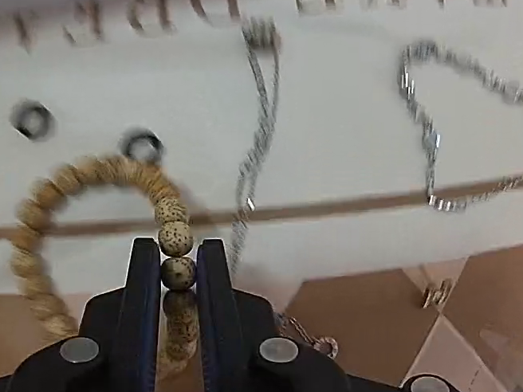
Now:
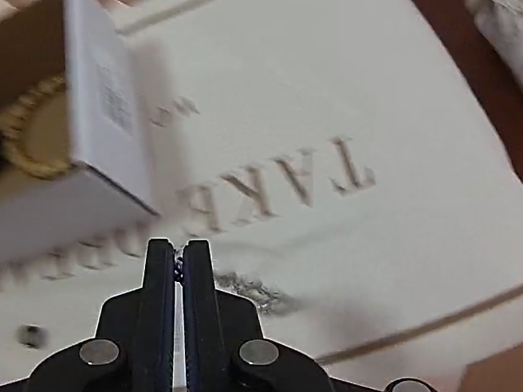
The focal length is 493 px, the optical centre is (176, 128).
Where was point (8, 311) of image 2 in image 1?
out of view
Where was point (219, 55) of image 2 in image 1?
out of view
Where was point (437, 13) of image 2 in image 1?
out of view
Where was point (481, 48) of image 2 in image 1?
out of view
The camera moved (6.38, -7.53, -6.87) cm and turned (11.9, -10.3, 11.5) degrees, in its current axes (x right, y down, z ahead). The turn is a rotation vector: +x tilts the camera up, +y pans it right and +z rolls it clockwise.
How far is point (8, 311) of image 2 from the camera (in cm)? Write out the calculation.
Match in image 1: out of view, so can't triangulate
Depth by eye ≈ 26.7 cm
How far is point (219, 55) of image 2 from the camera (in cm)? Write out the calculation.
Match in image 1: out of view, so can't triangulate
Depth by eye ≈ 28.8 cm
